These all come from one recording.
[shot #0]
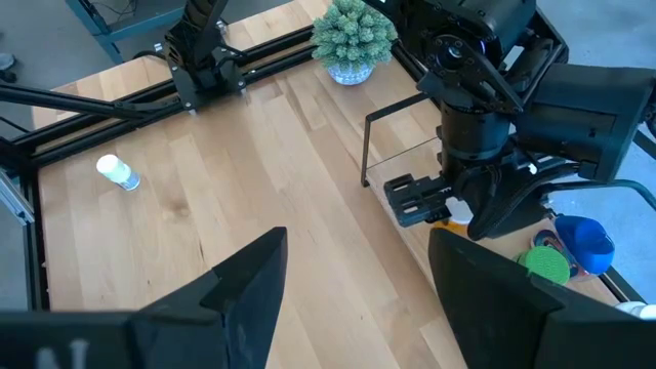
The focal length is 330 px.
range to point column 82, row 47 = 185cm
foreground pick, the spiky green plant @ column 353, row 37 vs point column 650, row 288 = the spiky green plant @ column 353, row 37
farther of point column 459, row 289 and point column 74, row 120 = point column 74, row 120
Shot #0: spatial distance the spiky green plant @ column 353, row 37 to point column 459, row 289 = 53cm
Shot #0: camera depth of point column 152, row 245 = 53cm
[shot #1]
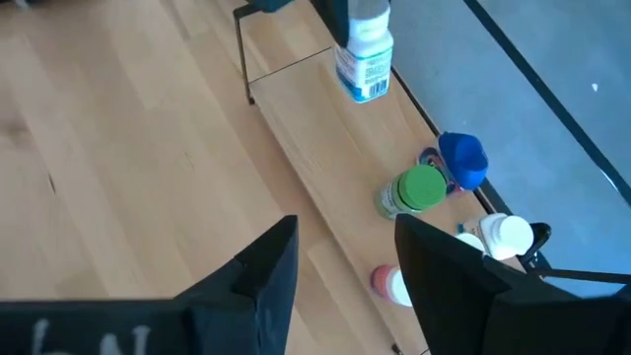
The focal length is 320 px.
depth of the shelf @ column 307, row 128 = 43cm
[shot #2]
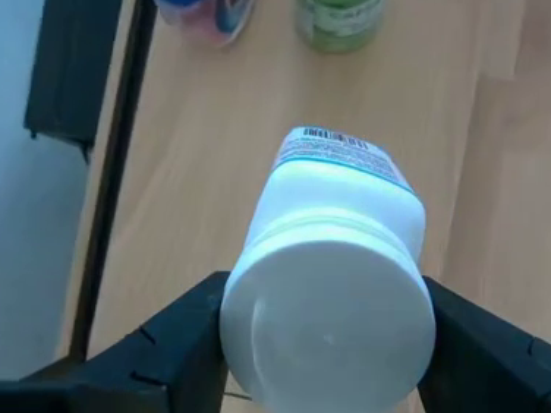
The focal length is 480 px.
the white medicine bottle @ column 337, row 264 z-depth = 8cm
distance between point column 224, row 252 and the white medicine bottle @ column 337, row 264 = 21cm
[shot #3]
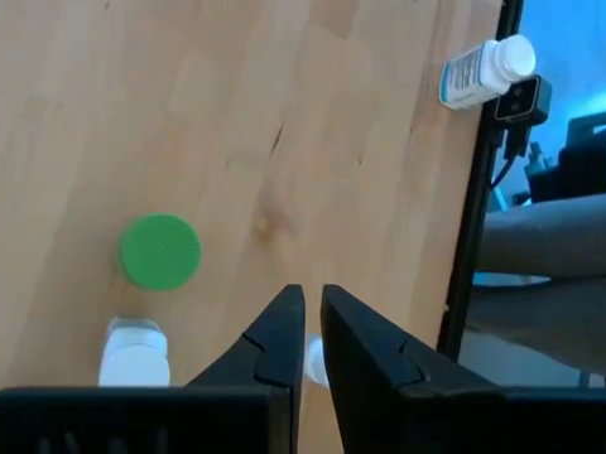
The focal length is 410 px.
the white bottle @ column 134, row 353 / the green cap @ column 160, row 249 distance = 6cm
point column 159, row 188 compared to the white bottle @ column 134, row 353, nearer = the white bottle @ column 134, row 353
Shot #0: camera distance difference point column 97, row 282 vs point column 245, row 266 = 43cm
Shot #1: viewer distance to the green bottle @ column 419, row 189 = 33cm
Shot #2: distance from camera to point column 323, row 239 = 8cm
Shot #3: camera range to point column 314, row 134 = 39cm
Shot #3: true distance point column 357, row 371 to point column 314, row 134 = 34cm
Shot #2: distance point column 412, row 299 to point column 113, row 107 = 29cm
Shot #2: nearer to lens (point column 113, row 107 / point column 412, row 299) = point column 412, row 299
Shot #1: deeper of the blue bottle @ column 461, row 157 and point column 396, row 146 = point column 396, row 146
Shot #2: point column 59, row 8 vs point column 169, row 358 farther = point column 59, row 8
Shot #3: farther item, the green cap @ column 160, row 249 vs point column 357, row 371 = the green cap @ column 160, row 249
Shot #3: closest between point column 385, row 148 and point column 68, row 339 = point column 68, row 339
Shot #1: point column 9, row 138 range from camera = 42cm
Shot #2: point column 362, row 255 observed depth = 8cm
